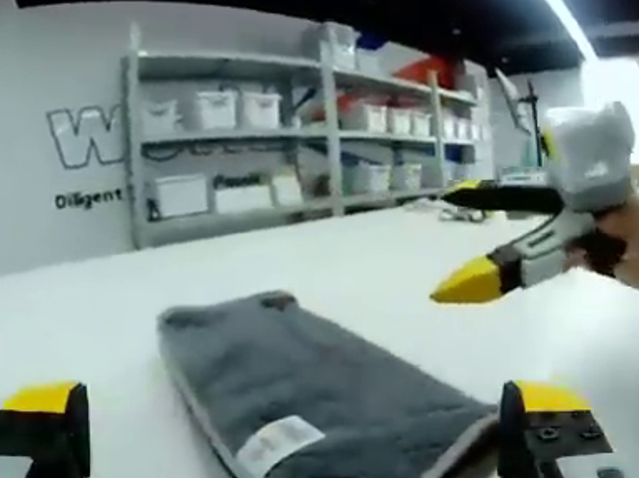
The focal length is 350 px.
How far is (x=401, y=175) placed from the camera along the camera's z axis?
3.56 meters

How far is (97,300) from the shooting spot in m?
0.53

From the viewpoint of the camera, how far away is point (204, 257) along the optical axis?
2.800 ft

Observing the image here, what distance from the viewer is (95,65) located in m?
2.08

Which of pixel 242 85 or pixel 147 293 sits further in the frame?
pixel 242 85

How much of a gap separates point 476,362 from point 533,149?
2.08 metres

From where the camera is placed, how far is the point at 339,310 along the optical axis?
0.48 m

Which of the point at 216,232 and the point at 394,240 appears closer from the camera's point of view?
the point at 394,240

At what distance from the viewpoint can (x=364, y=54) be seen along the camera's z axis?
9.809 ft

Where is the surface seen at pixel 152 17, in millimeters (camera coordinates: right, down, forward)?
(-1352, -1856, 2280)

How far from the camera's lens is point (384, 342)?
0.38m

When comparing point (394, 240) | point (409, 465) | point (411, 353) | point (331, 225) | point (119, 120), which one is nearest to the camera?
point (409, 465)

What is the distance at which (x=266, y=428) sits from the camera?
0.635 feet

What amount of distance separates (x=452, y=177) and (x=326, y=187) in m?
1.74

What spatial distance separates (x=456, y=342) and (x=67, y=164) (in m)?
2.71

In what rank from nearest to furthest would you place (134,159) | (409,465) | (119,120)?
1. (409,465)
2. (134,159)
3. (119,120)

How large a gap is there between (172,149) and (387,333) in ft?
8.65

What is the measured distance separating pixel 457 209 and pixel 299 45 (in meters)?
2.79

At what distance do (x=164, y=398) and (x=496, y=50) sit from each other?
580.8 cm

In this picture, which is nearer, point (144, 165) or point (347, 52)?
point (144, 165)

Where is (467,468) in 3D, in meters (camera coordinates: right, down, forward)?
(0.101, 0.150, 0.182)

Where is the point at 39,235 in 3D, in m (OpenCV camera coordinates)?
(-2.012, -0.012, 1.966)

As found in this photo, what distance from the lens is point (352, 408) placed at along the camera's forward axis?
0.744 ft
